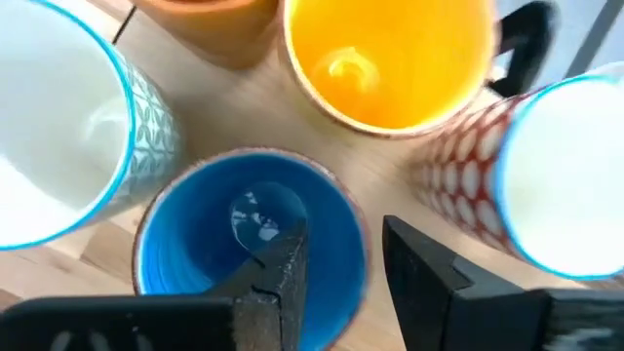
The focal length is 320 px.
The approach-axis offset between the TCP and the white mug at pixel (92, 142) is 3.8 inches.
In the gripper's forward direction, the gap from the tips to the red-patterned mug at pixel (519, 170) measures 0.9 inches.
The sideways correction needed to align the end effector with the red-patterned mug at pixel (519, 170) is 2.7 inches right.
Relative to the jaws, the side-to-side position of the white mug at pixel (92, 142) is 6.0 inches left.
